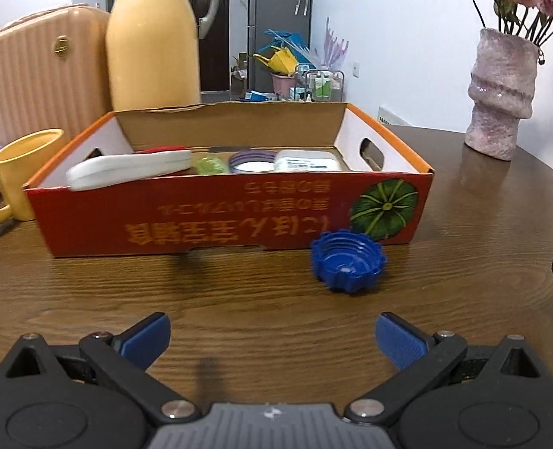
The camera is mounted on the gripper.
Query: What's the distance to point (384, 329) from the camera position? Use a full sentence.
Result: Point (384, 329) is at a depth of 12.7 cm.
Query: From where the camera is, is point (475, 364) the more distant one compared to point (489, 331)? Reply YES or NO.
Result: NO
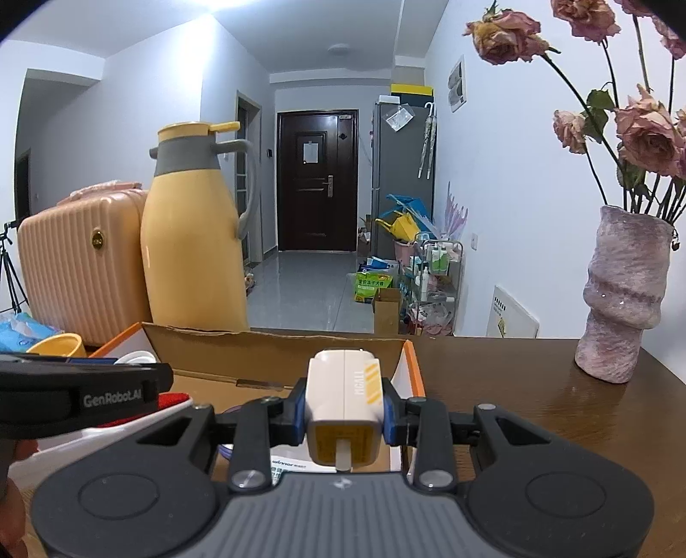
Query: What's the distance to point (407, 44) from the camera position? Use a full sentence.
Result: Point (407, 44) is at a depth of 233.3 cm.
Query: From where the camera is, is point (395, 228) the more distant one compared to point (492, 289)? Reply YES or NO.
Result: YES
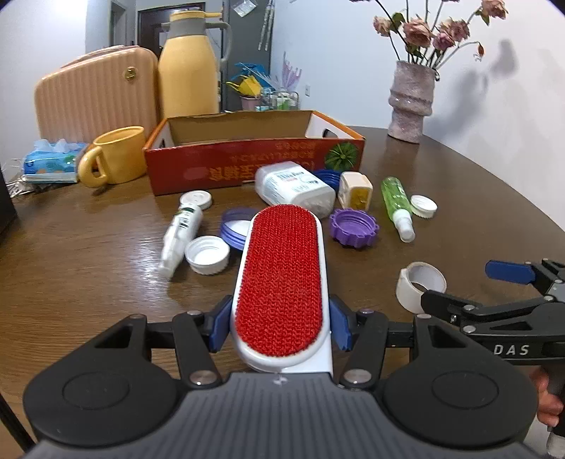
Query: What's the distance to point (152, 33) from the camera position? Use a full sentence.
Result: Point (152, 33) is at a depth of 298.5 cm.
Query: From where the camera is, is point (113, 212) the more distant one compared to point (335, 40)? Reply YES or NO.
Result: NO
